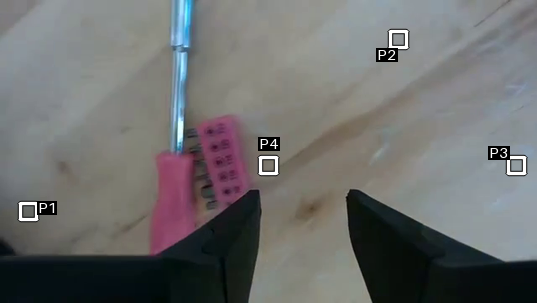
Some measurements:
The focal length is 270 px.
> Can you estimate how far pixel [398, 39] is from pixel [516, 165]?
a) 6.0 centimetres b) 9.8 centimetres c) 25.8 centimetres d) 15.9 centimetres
b
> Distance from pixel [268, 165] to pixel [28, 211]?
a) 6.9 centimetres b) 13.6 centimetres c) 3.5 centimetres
b
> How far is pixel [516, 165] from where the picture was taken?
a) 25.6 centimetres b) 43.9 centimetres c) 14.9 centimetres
c
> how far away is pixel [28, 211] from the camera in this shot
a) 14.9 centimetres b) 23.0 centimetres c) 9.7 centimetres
a
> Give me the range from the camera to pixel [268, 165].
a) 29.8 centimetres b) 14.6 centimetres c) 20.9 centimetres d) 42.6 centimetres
b
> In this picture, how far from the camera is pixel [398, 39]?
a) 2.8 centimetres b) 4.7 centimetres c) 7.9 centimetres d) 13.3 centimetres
d
